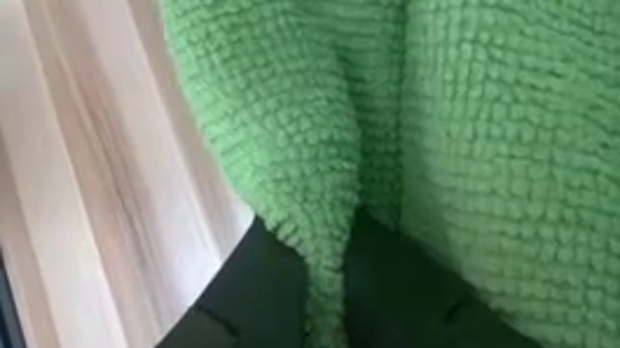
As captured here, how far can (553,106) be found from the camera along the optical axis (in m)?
0.093

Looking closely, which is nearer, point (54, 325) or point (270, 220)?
point (270, 220)

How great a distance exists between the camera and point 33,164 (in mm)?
180

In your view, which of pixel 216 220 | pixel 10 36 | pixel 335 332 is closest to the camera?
pixel 335 332

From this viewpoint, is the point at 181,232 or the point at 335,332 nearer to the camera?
the point at 335,332

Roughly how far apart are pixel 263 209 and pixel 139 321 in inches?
3.03

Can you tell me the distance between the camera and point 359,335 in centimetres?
7.9

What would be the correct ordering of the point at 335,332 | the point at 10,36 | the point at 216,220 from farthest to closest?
the point at 10,36, the point at 216,220, the point at 335,332

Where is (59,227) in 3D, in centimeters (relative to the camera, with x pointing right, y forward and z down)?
(-5.9, 17.6, 1.3)

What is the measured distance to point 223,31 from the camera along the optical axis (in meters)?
0.096

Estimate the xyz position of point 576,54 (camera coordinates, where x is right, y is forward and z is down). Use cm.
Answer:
(3.1, 9.3, -1.4)

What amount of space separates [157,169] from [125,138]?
11 mm

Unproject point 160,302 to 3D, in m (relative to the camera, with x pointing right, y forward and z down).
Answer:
(-0.030, 0.154, 0.026)

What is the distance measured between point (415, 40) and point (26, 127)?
0.373 ft

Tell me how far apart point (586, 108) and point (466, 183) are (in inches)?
0.64

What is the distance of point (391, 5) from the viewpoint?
10.5cm

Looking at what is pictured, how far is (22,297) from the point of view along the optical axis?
0.194 m

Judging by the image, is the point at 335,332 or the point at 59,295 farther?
the point at 59,295

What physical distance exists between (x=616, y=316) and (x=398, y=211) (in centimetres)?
2.9

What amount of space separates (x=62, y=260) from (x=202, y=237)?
0.054 metres

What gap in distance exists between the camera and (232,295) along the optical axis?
78 mm

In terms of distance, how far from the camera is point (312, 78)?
97 millimetres

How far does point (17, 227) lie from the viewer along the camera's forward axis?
0.191m
